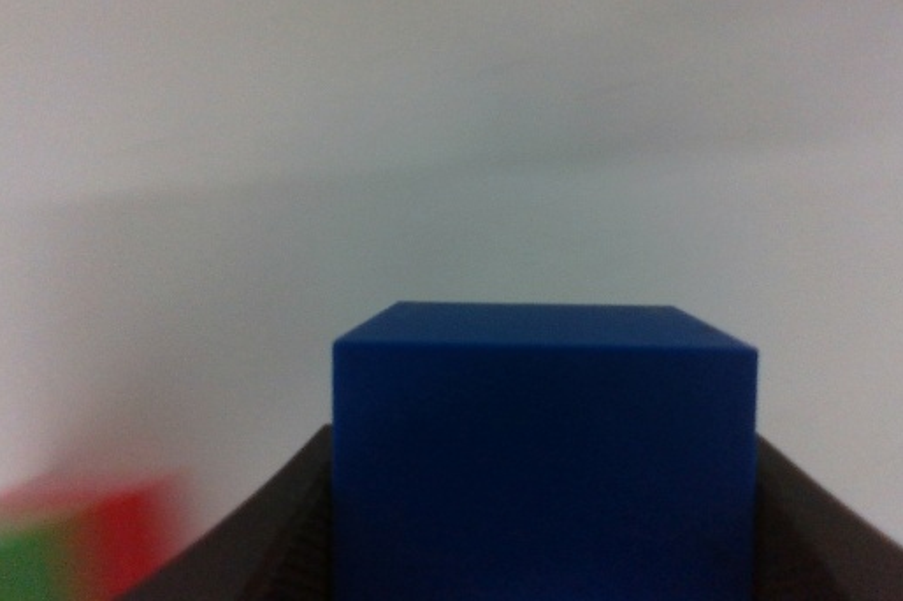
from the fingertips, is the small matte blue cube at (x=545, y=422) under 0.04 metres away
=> Yes
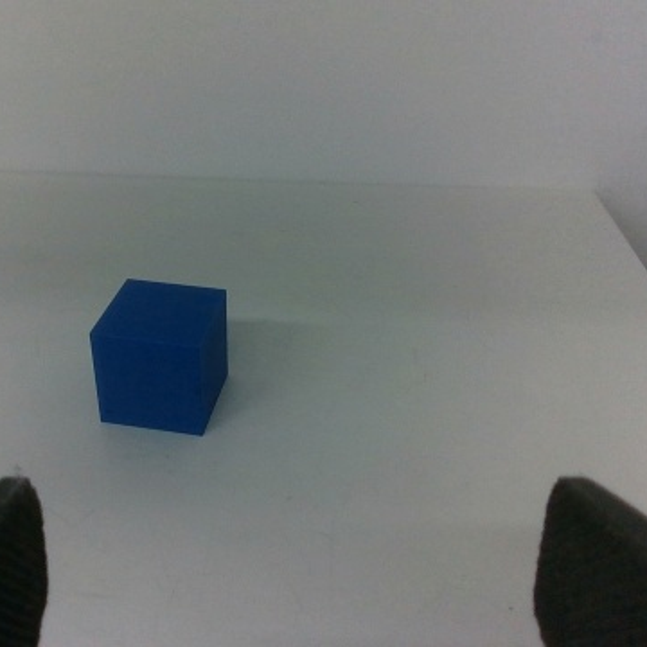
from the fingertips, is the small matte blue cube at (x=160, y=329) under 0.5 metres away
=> Yes
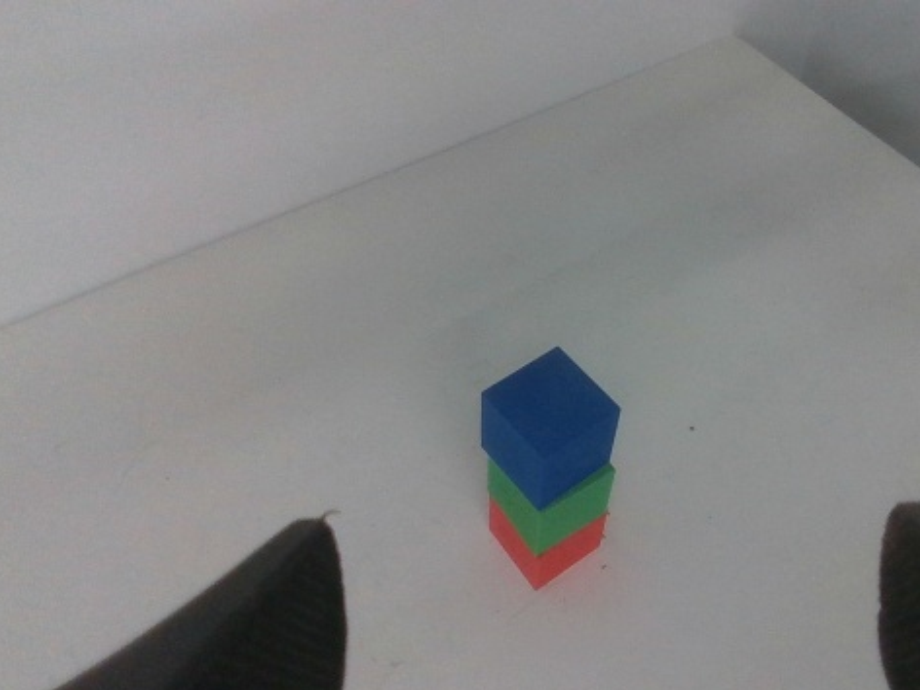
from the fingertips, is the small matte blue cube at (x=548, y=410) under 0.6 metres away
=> Yes
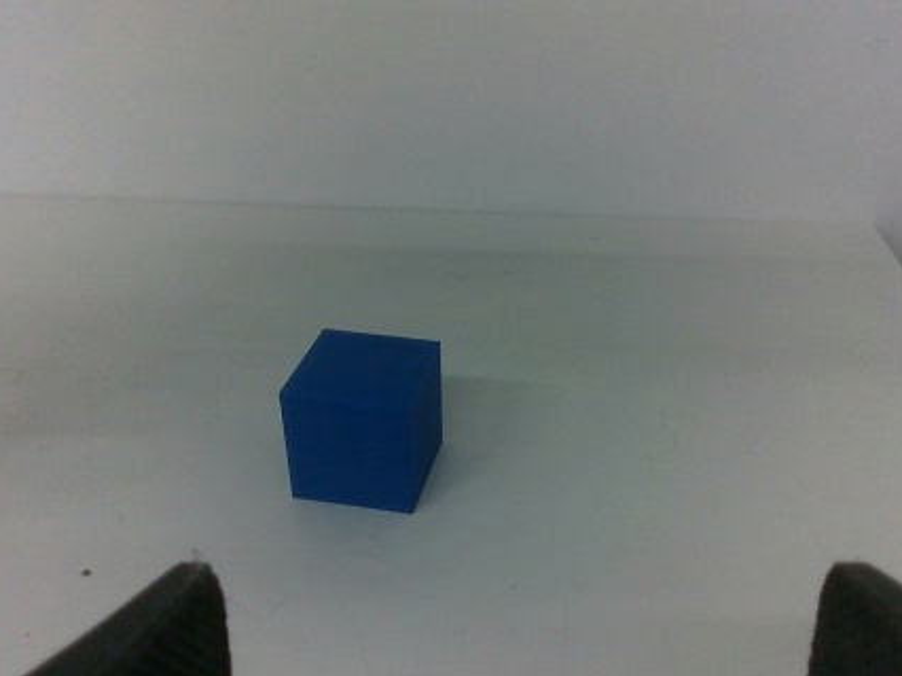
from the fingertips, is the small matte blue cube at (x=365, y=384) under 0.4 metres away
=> Yes
